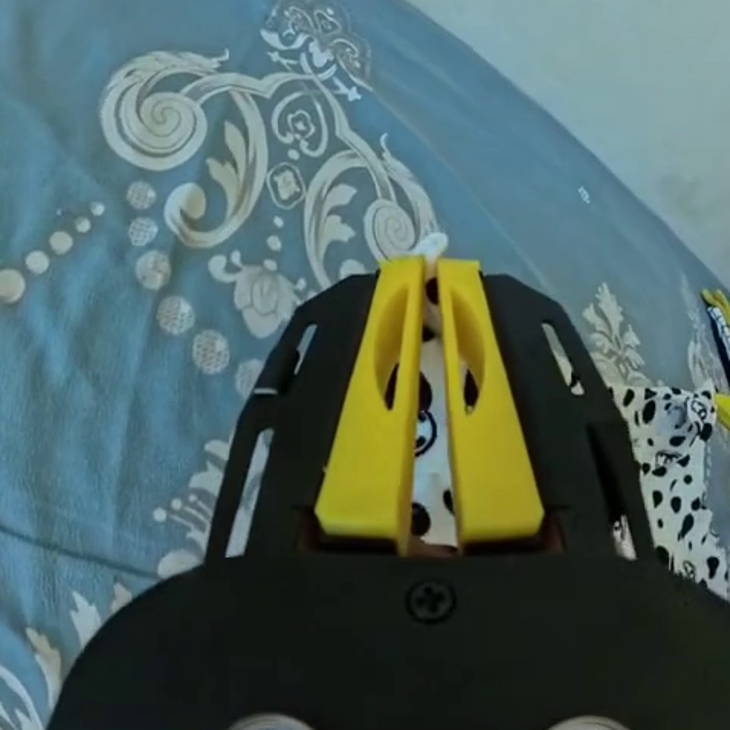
The camera sees point (626,119) at a depth of 42.0 centimetres.
Measured from the camera, the farther of point (671,338) and point (110,396) is point (671,338).
The distance from the camera to point (379,168) is 23.9 centimetres.
Measured in 3D, the distance from point (646,155) to point (636,92) is 11.7 centimetres.
Measured from the camera, point (617,263) is 39.6 centimetres away.
The estimated depth of point (636,92) from the camera is 37.9 centimetres.
The distance from the camera to point (646,155) is 46.6 centimetres.
